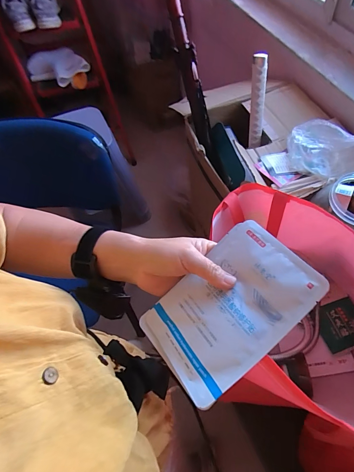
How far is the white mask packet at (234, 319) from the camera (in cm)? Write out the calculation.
Endpoints: (172, 371), (294, 253)
Real size ≈ 17.7 cm
Size in the image = √((294 - 172)² + (371 - 253)²) = 170 px
Focal length ≈ 290 px
Depth = focal length · real size / size in the image = 290 · 17.7 / 170 = 30.2 cm
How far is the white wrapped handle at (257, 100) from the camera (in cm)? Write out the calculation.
Endpoints: (260, 52), (255, 147)
Real size ≈ 24.9 cm
Size in the image = √((260 - 255)² + (147 - 52)²) = 95 px
Depth = focal length · real size / size in the image = 290 · 24.9 / 95 = 76.0 cm
